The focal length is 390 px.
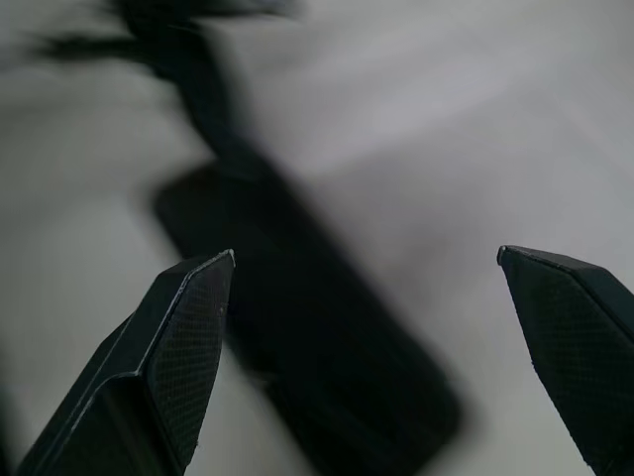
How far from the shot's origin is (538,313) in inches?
3.37

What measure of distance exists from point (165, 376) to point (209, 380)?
2.1cm

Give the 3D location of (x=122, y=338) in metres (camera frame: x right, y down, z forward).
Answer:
(-0.031, 0.016, 0.063)

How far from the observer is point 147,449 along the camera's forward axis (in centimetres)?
6.1

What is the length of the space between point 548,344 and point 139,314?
0.268ft

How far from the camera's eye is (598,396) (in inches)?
2.63

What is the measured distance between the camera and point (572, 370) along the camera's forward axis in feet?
0.242

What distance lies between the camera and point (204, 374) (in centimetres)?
7.9

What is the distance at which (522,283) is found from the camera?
93 millimetres

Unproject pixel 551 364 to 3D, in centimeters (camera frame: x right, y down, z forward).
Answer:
(5.0, 2.6, 8.1)

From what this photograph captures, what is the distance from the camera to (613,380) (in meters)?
0.063

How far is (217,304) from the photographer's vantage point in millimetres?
90

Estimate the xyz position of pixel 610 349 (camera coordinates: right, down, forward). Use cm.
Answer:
(4.9, 1.8, 6.3)

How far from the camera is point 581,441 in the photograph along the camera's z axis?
0.233ft

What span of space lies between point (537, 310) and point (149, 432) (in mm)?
81
